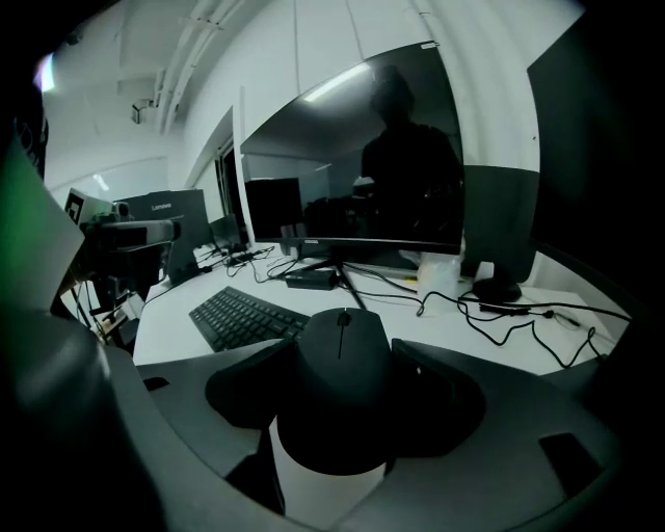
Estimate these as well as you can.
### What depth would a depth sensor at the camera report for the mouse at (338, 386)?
2.6 inches

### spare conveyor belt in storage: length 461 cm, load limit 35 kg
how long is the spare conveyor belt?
461 cm

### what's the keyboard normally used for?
It's used for typing text and commands into a computer.

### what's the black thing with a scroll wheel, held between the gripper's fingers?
a computer mouse

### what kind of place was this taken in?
It looks like an office or lab workspace with white walls and desks.

